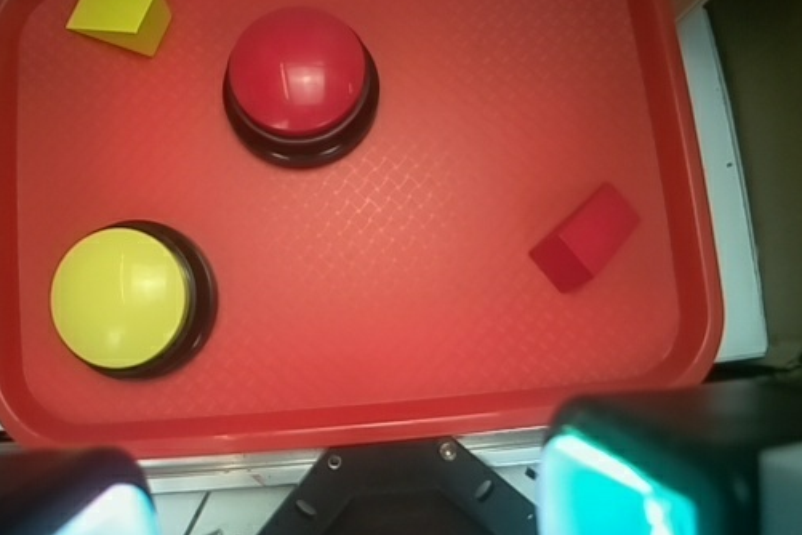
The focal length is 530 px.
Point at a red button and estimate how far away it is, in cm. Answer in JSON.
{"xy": [298, 74], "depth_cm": 29.8}
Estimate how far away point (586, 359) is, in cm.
32.4
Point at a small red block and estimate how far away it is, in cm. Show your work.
Position in the image: (586, 237)
Endpoints: (546, 278), (628, 204)
Size in pixels = sqrt((628 - 546)**2 + (278 - 204)**2) = 110 px
Physical size ~ 6.8 cm
Distance = focal length * physical size / size in pixels = 530 * 6.8 / 110 = 32.8 cm
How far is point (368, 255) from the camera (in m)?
0.33
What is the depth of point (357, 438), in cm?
30.0
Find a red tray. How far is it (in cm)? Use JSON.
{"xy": [351, 409], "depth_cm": 31.6}
